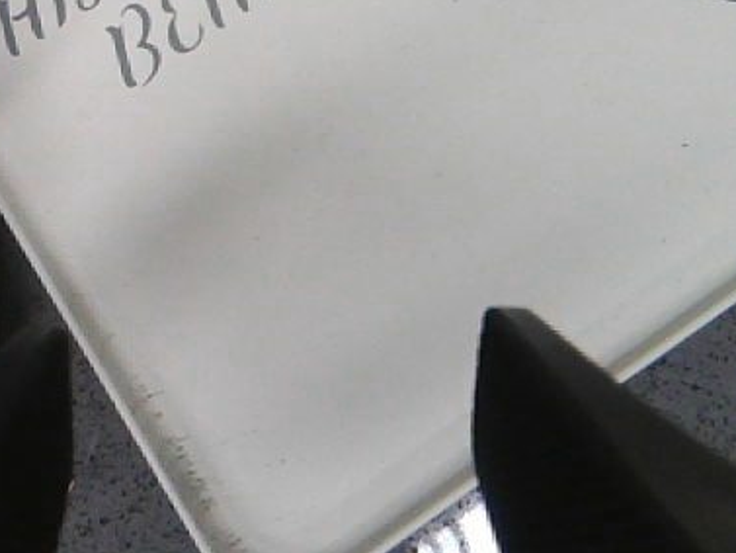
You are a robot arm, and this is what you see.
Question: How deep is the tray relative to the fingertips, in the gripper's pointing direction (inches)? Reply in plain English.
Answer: Approx. 9.8 in.

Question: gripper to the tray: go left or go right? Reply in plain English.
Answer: right

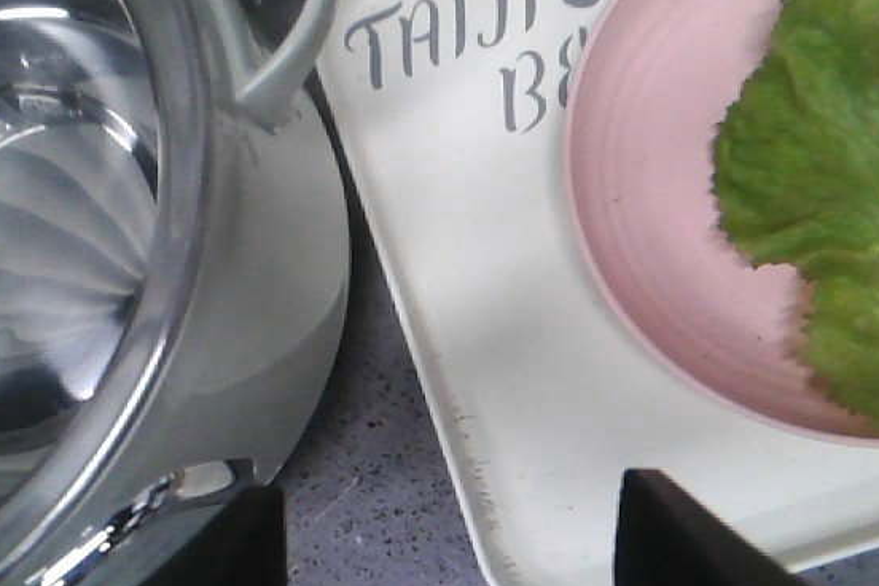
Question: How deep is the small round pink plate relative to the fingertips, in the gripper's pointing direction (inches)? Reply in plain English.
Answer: Approx. 8.7 in.

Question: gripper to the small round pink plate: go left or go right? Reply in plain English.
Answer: right

